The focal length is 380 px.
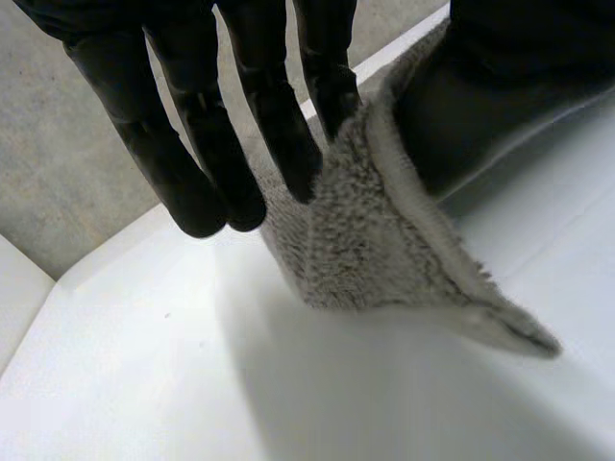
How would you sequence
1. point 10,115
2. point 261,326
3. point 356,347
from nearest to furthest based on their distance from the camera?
point 356,347
point 261,326
point 10,115

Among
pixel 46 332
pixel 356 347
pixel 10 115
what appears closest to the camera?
pixel 356 347

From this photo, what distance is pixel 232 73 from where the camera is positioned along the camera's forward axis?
585mm

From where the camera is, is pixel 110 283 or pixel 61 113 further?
pixel 61 113

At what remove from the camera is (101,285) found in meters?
0.411

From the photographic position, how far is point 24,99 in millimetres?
506

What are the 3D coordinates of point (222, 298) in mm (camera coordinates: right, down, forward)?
(-55, 42, 242)

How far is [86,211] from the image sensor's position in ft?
1.886

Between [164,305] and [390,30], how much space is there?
612 mm

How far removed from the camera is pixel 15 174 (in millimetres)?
528

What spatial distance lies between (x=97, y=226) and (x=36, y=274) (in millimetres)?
105

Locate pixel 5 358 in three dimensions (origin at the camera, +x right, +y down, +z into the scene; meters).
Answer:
(-0.310, 0.128, 0.382)

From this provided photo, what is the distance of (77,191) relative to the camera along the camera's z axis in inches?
22.13

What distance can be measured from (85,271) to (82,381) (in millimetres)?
291

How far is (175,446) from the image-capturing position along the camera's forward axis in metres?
0.163

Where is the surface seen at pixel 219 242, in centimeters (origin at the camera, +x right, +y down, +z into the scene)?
(-7.6, 0.8, 32.1)

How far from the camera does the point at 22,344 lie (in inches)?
16.12

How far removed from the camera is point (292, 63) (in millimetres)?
615

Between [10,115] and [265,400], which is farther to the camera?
[10,115]

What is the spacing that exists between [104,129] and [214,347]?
47.6 cm

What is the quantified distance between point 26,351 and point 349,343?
38.3cm

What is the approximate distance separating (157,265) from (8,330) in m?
0.209
